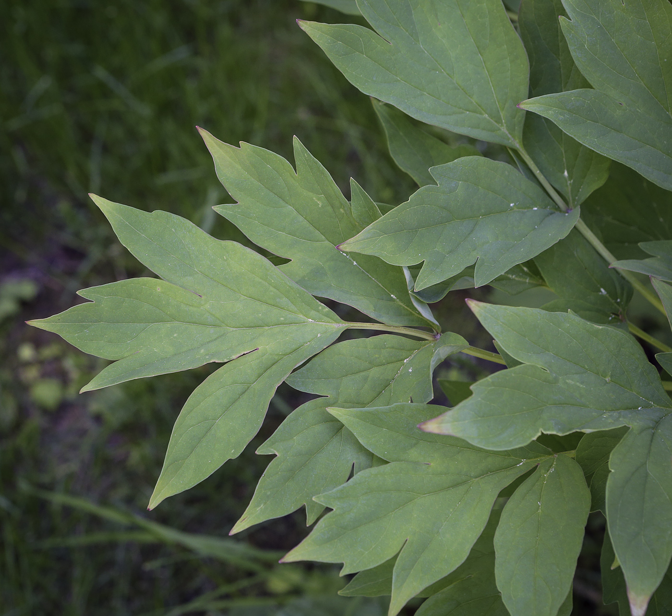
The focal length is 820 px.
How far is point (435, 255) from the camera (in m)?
0.255
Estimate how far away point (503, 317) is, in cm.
23.3
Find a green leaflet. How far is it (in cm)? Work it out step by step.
Location: (198, 334)
Opposite edges: (96, 197), (260, 423)
Span in pixels = sqrt((260 - 96)**2 + (423 - 197)**2) = 279 px
True span ~ 8.8 cm
Depth = focal length * true span / span in pixels = 820 * 8.8 / 279 = 25.9 cm
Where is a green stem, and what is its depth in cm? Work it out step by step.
Location: (590, 234)
Opposite edges: (517, 145), (663, 313)
Span in pixels = sqrt((663 - 517)**2 + (313 - 145)**2) = 223 px
True span ~ 7.5 cm
Depth = focal length * true span / span in pixels = 820 * 7.5 / 223 = 27.6 cm
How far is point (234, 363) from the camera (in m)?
0.261
